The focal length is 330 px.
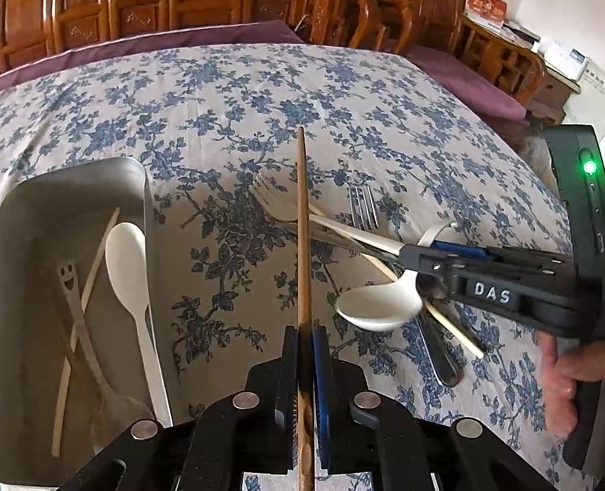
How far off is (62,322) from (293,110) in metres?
0.34

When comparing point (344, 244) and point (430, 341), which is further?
point (344, 244)

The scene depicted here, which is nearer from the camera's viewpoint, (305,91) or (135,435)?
(135,435)

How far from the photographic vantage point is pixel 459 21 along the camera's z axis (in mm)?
1160

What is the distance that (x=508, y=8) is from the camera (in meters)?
1.20

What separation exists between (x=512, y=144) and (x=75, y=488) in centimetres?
142.9

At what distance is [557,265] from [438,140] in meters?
0.31

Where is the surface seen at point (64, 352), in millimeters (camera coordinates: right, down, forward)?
(-156, 69, 165)

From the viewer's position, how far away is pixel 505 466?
48 mm

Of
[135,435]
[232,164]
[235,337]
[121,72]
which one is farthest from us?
[121,72]

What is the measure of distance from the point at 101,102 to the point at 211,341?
367 mm

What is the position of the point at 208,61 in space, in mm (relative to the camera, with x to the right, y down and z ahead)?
(-153, -299, 458)

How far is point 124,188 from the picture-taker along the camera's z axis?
22.4cm

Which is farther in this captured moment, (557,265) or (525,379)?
(525,379)

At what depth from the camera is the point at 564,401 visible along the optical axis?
0.440 feet

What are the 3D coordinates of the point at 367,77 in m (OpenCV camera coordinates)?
(0.111, -0.292, 0.507)

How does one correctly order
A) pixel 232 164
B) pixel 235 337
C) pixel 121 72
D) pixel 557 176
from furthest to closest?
pixel 121 72 > pixel 232 164 > pixel 235 337 > pixel 557 176

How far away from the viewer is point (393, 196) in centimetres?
30.9

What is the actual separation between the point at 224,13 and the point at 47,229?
111.1cm

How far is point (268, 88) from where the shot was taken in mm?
416

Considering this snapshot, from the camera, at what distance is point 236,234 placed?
249 millimetres

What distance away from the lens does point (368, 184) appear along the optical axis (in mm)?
314

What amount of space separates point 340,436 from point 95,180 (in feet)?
0.79
